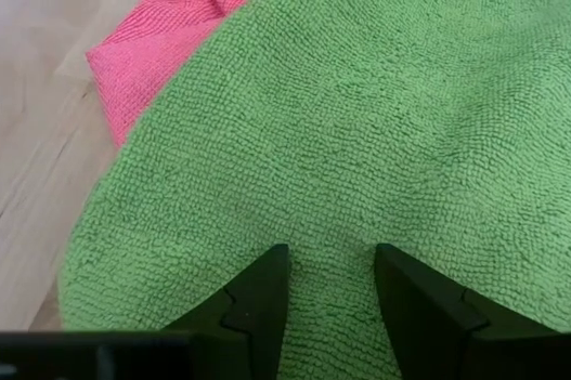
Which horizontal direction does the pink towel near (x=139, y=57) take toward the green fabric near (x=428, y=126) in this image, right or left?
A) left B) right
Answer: B)
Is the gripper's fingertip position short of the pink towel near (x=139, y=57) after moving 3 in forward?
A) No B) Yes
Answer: A)
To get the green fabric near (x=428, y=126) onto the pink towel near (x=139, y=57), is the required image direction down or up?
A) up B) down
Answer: A)
